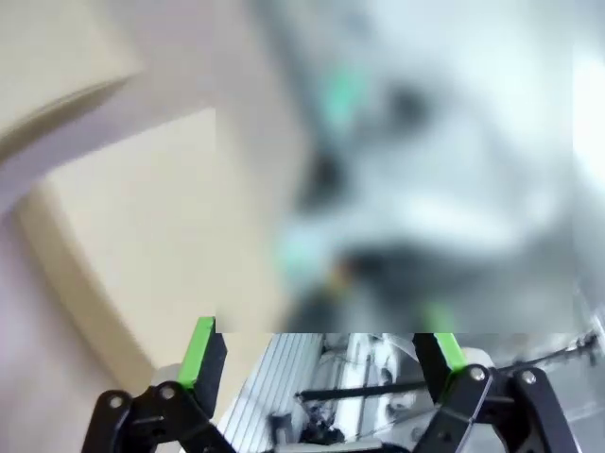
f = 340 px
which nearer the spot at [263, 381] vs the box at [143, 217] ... The box at [143, 217]
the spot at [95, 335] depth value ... 0.19 meters
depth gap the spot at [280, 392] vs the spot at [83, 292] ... 0.59 meters
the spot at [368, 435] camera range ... 0.95 meters
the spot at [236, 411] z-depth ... 0.62 meters
